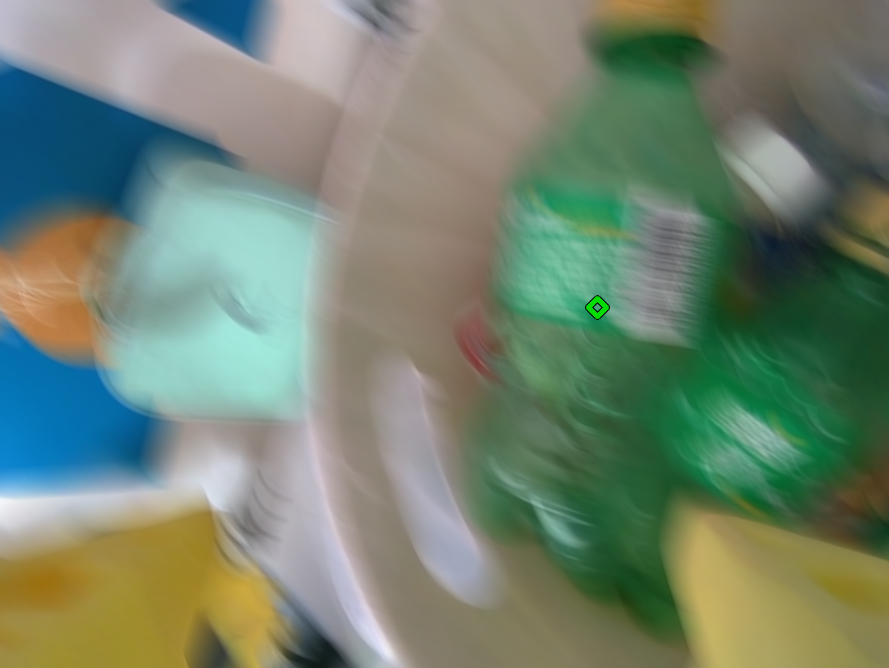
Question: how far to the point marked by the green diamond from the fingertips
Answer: Something like 2.7 inches.

